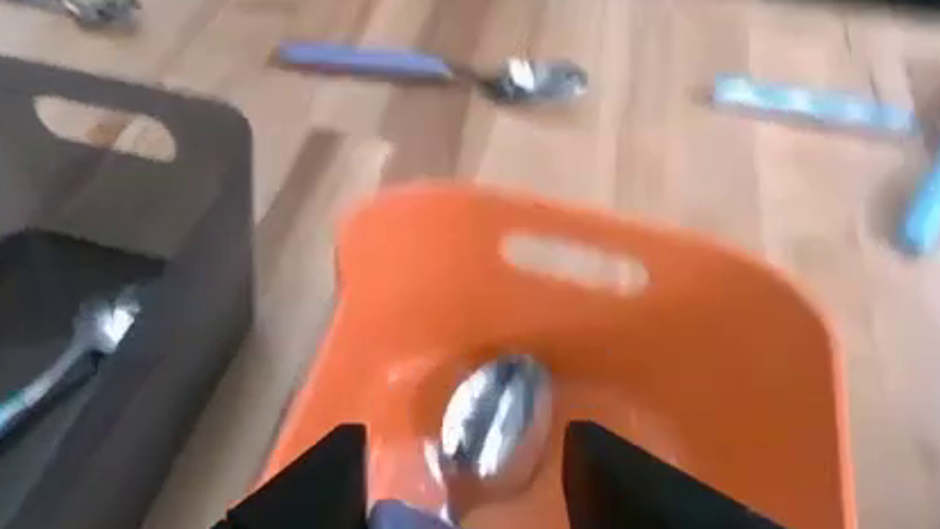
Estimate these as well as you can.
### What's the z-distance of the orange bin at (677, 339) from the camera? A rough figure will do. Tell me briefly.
About 0.24 m.

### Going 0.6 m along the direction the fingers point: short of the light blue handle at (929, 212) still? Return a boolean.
false

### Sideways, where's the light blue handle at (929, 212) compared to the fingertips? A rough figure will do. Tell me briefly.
About 0.23 m to the right, I think.

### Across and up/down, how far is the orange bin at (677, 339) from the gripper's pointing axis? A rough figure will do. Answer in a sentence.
You'd move 0.08 m to the right and 0.03 m down.

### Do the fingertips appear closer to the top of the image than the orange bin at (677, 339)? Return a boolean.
False.

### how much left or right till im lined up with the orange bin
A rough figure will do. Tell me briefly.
For the orange bin: 0.08 m to the right.

